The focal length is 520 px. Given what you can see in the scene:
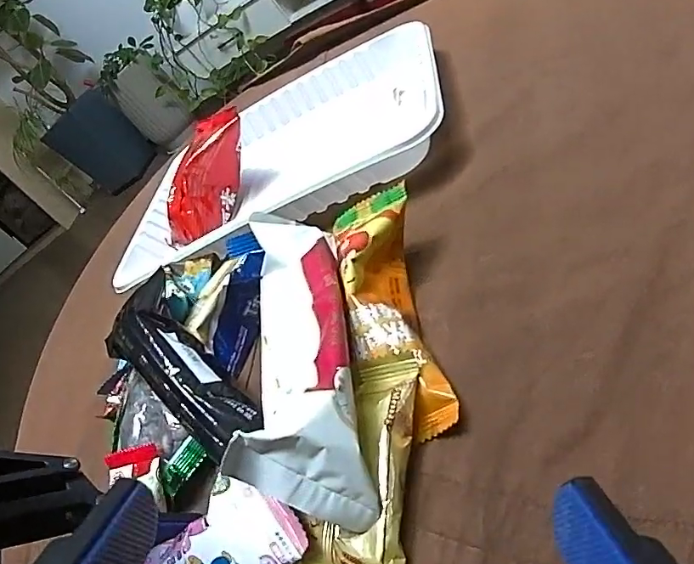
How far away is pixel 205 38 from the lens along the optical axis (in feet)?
6.612

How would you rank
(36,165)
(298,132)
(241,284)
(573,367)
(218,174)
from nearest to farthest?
(573,367)
(241,284)
(218,174)
(298,132)
(36,165)

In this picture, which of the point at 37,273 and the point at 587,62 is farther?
the point at 37,273

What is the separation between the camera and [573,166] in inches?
8.96

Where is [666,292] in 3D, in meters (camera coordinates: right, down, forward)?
(0.113, 0.001, 0.161)

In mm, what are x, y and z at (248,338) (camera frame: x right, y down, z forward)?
(-52, 29, 271)

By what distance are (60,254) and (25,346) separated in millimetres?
697

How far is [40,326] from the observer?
7.166 ft

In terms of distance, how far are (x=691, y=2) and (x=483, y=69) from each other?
0.542ft

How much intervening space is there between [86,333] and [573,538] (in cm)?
44.2

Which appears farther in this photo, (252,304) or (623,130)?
(252,304)

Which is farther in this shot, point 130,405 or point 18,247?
point 18,247

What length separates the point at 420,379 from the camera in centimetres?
17.9

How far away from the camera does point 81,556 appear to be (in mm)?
72

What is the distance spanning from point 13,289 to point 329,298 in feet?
11.651

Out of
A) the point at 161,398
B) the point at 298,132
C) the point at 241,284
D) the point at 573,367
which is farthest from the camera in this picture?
the point at 298,132

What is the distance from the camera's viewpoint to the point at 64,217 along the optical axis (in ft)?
9.497

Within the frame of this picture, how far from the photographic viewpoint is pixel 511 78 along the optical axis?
30.9 centimetres

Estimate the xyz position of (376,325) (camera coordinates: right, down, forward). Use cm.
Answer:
(1.1, 1.6, 19.6)

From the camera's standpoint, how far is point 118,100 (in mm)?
2221

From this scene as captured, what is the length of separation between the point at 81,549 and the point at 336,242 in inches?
6.71

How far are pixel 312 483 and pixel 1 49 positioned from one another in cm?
293.1

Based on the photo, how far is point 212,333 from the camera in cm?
26.3
